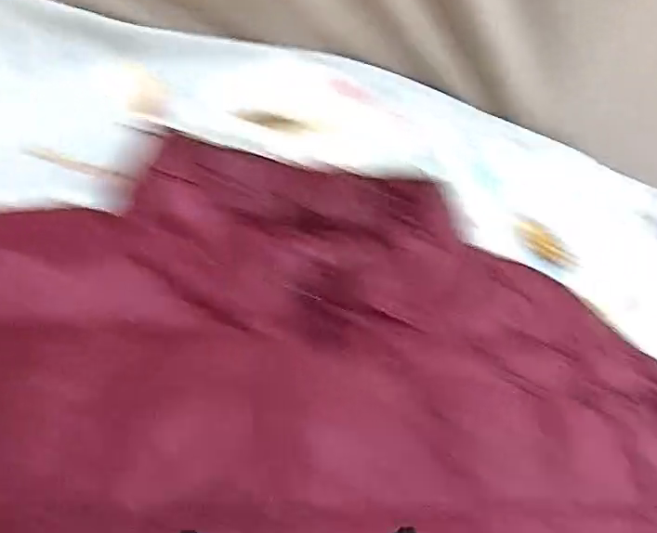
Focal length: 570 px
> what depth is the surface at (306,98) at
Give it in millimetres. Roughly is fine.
443
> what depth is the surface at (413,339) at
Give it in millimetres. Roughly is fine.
274
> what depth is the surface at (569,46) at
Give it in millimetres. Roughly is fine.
503
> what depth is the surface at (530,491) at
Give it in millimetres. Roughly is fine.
210
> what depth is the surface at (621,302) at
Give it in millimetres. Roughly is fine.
428
